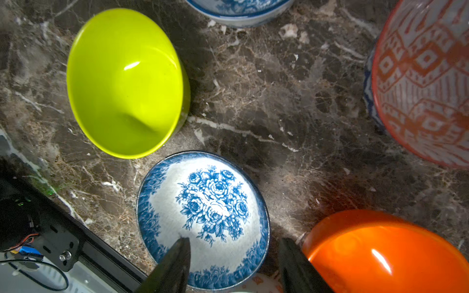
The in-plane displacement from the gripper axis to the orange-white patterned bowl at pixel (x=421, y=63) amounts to 5.8 in right and 3.4 in up.
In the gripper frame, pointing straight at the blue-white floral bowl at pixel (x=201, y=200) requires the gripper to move down.
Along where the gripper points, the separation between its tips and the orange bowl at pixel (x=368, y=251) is 1.6 in.
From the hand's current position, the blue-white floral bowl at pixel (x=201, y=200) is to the left.
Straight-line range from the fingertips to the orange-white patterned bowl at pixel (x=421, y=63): 7.5 in.
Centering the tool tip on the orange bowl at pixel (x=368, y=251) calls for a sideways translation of 5.2 in right.
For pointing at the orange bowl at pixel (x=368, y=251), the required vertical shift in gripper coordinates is down.
